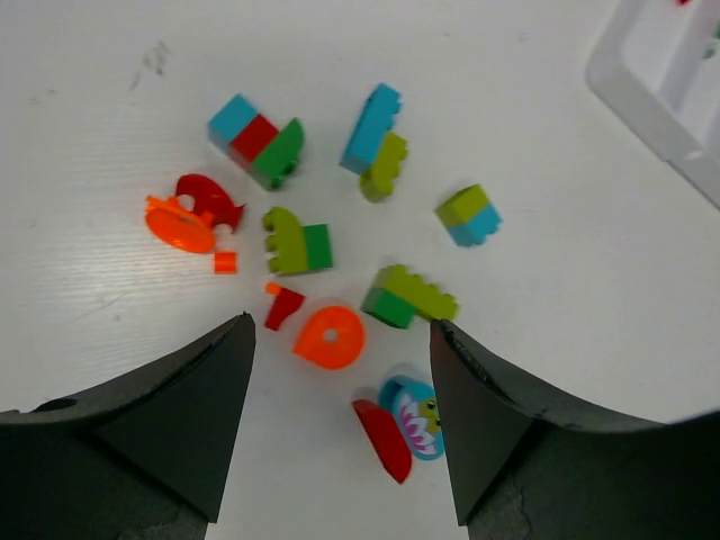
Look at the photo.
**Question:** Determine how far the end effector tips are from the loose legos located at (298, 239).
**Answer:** about 7 in

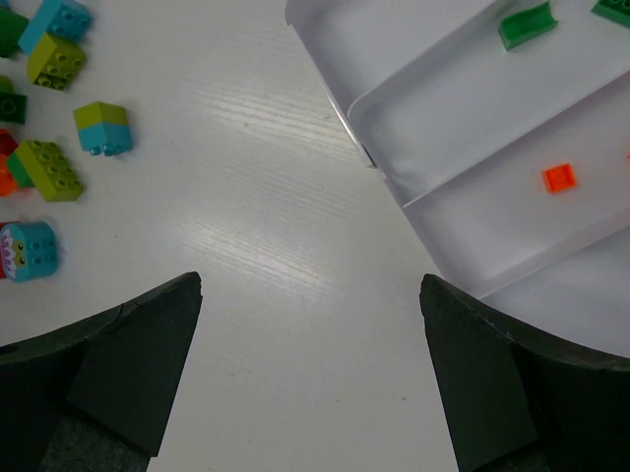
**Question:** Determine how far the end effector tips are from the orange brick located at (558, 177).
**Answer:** about 8 in

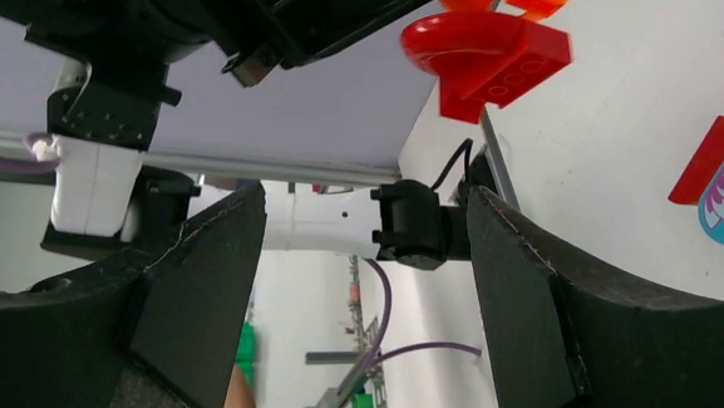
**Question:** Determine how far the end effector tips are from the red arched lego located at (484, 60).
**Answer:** about 2 in

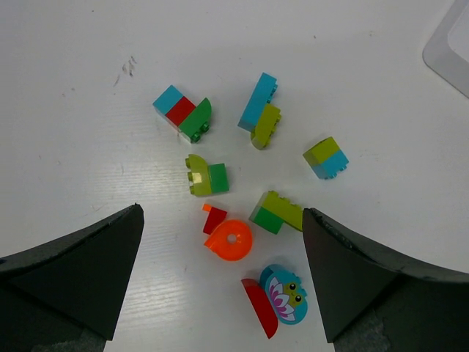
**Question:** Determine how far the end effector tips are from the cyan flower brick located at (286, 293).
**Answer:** about 8 in

